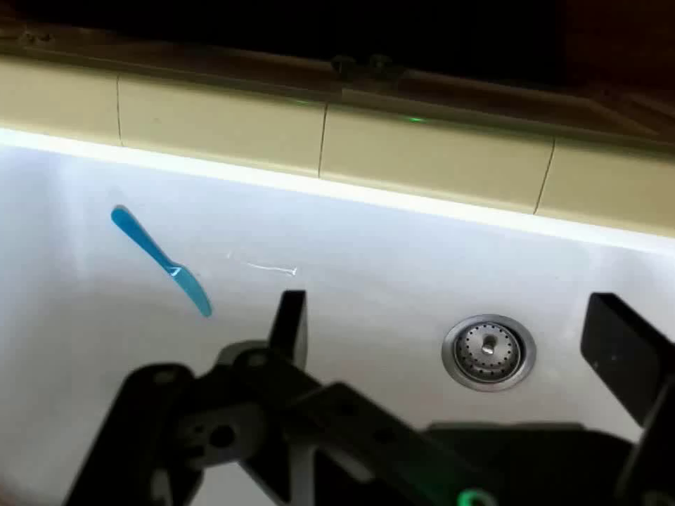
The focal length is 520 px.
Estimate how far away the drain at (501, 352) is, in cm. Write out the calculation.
Actual span ≈ 11.0 cm
Opposite edges: (442, 352), (535, 352)
Apparent span = 535 - 442 = 93 px
Depth = focal length × actual span / apparent span = 520 × 11.0 / 93 = 61.5 cm
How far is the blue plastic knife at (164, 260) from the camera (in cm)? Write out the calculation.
Actual span ≈ 16.9 cm
Opposite edges: (114, 207), (211, 309)
Apparent span = √((211 - 114)² + (309 - 207)²) = 141 px
Depth = focal length × actual span / apparent span = 520 × 16.9 / 141 = 62.3 cm
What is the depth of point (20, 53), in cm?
38.7
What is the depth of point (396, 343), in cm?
64.3
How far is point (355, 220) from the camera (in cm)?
58.0
